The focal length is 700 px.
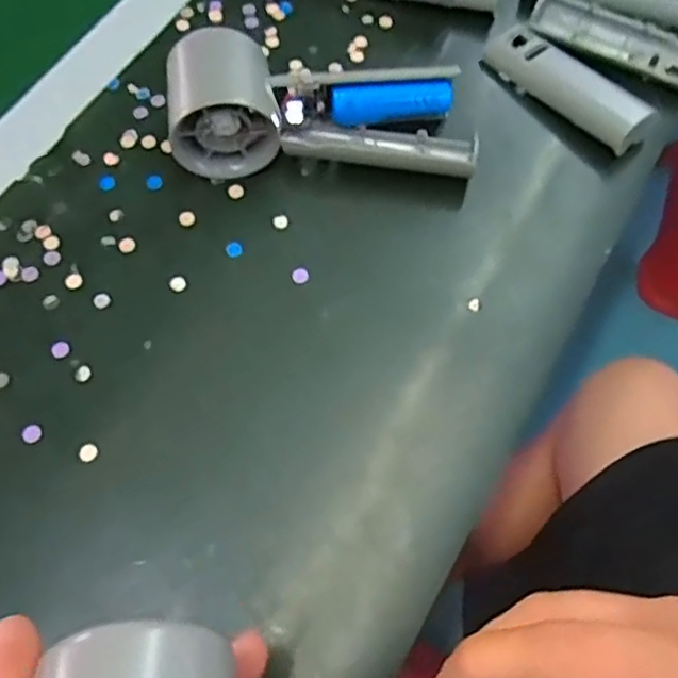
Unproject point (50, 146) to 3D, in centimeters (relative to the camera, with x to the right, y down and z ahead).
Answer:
(-16.6, -11.1, 40.1)

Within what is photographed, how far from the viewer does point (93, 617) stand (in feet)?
0.943

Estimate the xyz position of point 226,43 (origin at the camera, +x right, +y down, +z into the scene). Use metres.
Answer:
(-0.060, -0.157, 0.369)

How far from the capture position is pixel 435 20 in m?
0.445

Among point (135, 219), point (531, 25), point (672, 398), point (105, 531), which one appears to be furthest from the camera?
point (672, 398)

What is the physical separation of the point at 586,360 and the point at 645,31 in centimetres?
98.4

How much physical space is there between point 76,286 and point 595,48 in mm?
330

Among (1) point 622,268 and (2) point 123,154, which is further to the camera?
(1) point 622,268

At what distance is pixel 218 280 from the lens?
366mm

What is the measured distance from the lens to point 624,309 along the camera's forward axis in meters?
1.317

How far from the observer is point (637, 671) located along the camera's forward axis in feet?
0.619

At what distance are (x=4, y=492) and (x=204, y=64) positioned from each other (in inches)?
9.18

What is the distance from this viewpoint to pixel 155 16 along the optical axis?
44.1cm

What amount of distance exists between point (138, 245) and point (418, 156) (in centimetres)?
15.8

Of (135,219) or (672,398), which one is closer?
(135,219)

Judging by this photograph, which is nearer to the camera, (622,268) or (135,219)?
(135,219)

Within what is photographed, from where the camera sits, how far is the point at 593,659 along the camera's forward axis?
7.56 inches

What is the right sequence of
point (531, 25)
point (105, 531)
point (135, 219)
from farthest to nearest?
point (531, 25) > point (135, 219) > point (105, 531)

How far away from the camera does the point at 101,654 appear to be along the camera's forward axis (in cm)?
18.3

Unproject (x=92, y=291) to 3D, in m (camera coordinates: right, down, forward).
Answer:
(-0.128, -0.025, 0.361)

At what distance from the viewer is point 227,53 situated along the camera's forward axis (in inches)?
14.37

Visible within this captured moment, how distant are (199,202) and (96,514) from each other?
0.173 m

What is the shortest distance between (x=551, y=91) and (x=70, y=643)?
367 millimetres
